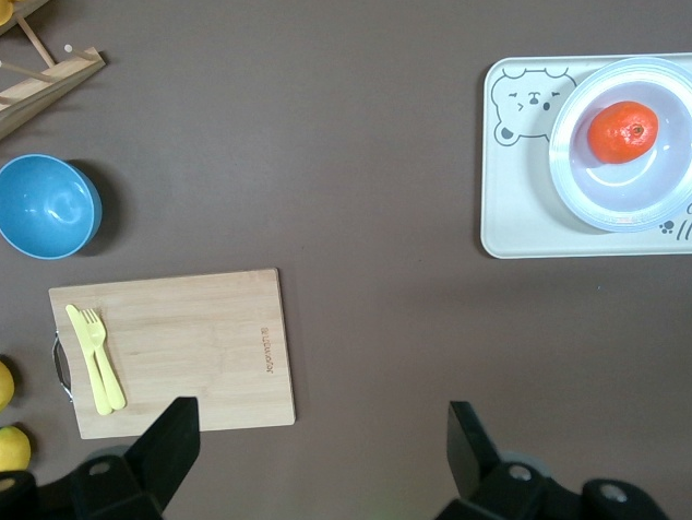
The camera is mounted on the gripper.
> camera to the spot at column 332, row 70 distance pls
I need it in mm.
565 mm
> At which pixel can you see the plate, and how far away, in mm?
column 576, row 184, 581 mm
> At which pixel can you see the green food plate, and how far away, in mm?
Can't see any green food plate
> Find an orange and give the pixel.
column 622, row 131
